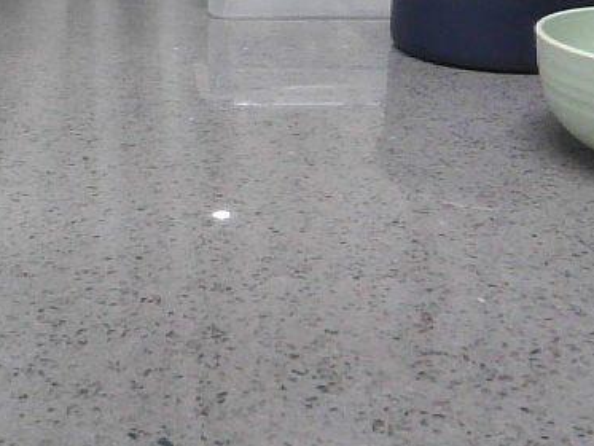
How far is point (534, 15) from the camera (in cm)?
47.8
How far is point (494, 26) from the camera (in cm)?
48.5
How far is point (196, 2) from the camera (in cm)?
78.9
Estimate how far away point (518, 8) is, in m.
0.478
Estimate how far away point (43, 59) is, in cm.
76.8
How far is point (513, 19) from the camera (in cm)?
48.1
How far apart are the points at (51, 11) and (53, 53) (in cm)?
4.0
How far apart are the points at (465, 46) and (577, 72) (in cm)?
17.8
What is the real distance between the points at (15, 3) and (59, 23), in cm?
4.4
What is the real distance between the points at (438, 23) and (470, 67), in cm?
3.5
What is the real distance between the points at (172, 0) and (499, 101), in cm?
38.9
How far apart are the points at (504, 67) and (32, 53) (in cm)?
47.1
